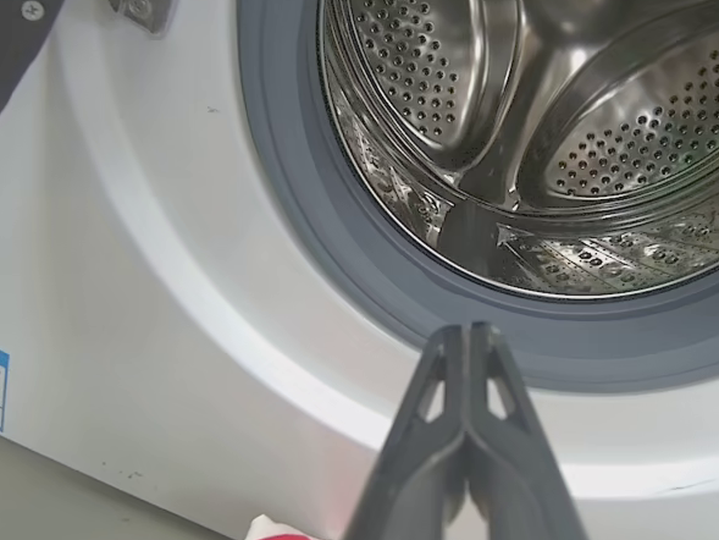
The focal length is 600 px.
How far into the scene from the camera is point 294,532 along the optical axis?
441 mm

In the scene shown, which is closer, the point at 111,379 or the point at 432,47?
the point at 111,379

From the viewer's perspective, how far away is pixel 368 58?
693 mm

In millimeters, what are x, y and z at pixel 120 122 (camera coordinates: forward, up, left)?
(343, 75, 121)

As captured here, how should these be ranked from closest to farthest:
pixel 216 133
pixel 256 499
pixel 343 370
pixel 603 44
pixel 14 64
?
pixel 14 64, pixel 216 133, pixel 343 370, pixel 256 499, pixel 603 44

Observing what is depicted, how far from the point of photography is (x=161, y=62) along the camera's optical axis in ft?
1.051

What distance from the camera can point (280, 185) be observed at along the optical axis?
1.105ft

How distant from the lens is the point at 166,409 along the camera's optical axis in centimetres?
44.5

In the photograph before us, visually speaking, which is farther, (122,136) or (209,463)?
(209,463)

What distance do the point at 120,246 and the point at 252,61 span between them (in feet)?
0.442

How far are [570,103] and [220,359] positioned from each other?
1.521 feet

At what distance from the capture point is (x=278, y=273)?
373 mm

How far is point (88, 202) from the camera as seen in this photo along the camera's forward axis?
1.170 feet

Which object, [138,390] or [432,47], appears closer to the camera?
[138,390]

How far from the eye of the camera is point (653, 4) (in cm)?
56.2

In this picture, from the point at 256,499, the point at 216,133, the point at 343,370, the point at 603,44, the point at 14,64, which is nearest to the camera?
the point at 14,64

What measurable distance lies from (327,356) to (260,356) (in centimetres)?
4.2

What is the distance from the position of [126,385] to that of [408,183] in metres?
0.384

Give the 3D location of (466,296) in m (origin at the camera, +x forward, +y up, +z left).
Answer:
(0.399, -0.018, -0.071)

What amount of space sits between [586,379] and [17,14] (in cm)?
32.1

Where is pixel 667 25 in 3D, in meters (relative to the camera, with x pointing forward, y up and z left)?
(0.567, 0.247, -0.304)

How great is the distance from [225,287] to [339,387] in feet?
0.320

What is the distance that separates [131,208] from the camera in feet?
1.177
